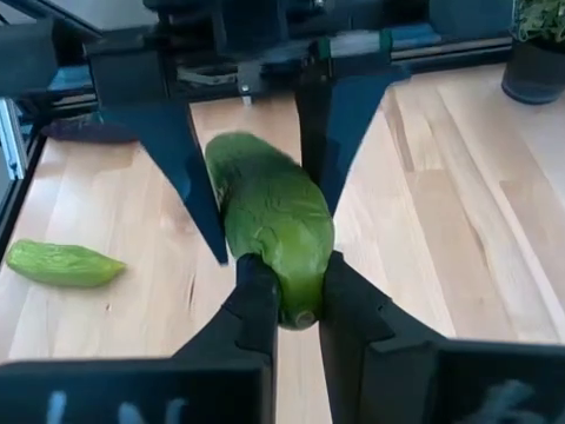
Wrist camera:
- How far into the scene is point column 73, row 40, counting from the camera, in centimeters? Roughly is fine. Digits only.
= 11
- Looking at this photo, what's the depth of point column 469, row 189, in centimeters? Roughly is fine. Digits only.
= 43
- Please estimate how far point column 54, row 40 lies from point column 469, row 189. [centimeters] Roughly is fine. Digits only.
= 42
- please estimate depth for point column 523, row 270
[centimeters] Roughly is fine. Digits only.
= 37
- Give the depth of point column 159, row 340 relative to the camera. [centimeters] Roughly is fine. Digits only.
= 36
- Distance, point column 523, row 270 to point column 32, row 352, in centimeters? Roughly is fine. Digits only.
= 48
